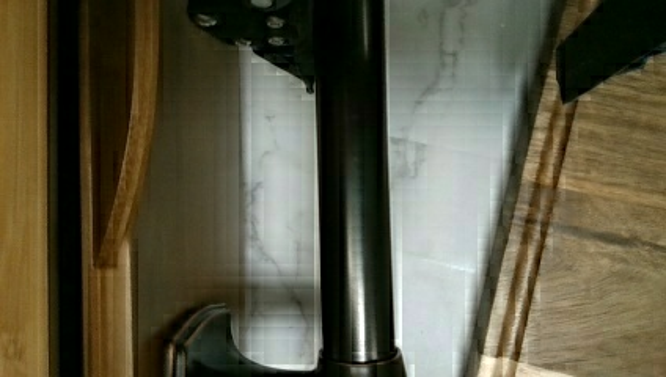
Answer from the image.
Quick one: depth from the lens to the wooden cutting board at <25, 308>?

9.8 centimetres.

